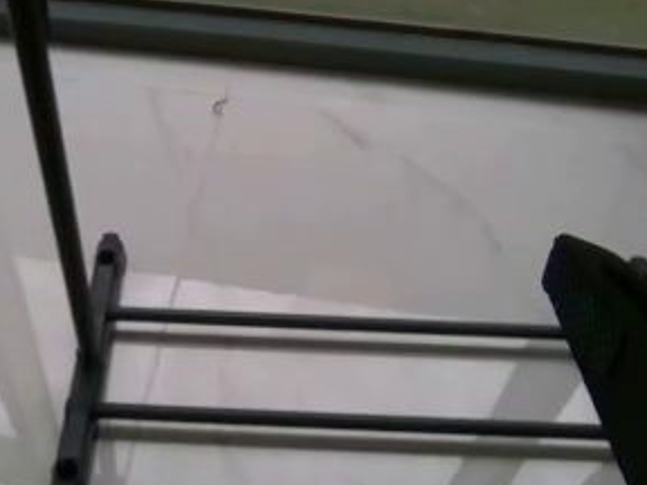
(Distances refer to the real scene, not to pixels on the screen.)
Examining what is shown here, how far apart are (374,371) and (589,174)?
1.820 ft

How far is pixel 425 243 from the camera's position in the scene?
3.586 ft

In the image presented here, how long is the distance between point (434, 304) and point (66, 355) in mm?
488

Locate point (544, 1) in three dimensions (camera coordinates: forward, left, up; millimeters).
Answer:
(1384, -377, 423)

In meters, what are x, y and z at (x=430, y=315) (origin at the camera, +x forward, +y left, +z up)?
(0.999, -0.133, -0.097)

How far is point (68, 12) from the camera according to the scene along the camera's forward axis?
1.317 metres

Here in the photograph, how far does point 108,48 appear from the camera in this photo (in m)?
1.336

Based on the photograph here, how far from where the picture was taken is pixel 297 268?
1.026 m

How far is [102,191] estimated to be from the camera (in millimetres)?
1076

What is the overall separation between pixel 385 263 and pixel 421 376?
0.186 meters

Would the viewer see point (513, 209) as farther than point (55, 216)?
Yes

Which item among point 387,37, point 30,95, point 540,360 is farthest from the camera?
point 387,37

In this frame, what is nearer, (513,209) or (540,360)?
(540,360)

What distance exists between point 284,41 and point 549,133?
48.1 centimetres

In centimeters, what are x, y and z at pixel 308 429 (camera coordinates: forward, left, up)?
(84.9, 2.1, -21.8)

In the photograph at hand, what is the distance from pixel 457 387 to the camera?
926mm

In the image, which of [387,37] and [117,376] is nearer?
[117,376]

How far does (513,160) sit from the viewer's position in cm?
125.3

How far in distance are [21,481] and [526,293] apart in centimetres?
69.7

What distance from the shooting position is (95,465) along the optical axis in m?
0.776

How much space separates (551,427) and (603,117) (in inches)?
27.02

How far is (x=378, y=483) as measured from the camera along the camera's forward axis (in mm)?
819

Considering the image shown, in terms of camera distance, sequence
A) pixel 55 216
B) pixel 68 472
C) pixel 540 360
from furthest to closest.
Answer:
pixel 540 360
pixel 68 472
pixel 55 216
